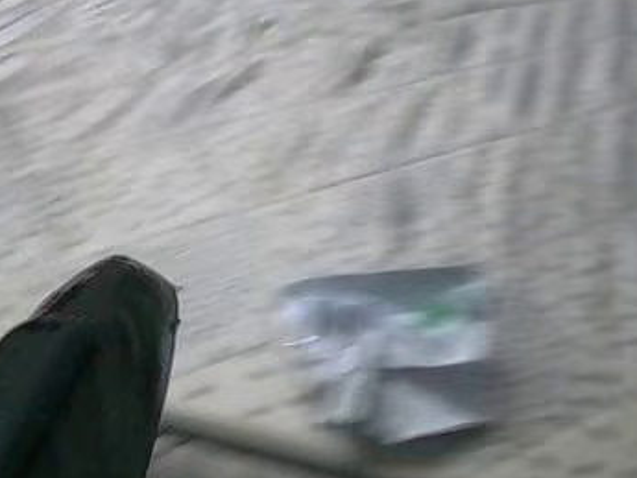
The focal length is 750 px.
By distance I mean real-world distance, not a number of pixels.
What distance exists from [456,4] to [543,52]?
116 mm

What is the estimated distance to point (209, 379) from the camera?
32.3 centimetres

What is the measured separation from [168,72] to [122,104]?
0.055 m

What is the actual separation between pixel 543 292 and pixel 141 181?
23.7 centimetres

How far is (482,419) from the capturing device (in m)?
0.290

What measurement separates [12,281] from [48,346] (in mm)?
331

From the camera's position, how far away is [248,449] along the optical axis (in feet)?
0.969

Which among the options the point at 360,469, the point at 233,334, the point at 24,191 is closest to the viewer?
the point at 360,469

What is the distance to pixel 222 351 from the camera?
335 millimetres

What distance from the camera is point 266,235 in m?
0.403

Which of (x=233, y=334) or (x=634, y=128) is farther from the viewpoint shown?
(x=634, y=128)

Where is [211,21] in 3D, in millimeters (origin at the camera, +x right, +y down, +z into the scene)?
(-90, -182, 646)

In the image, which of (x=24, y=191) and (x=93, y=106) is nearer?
(x=24, y=191)

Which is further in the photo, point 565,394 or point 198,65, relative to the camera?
point 198,65

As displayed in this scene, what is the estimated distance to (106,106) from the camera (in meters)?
0.525

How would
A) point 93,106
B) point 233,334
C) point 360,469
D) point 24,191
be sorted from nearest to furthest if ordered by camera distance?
point 360,469 → point 233,334 → point 24,191 → point 93,106

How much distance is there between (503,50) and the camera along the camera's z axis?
1.954 ft

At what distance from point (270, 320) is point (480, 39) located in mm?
368

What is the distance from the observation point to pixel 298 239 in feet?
1.309

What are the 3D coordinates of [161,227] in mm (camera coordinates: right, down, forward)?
(-84, -5, 411)

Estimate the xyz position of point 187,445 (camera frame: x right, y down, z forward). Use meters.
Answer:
(-0.052, 0.083, 0.300)

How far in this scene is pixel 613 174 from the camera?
44.9 centimetres

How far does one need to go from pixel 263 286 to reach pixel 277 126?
16.1cm
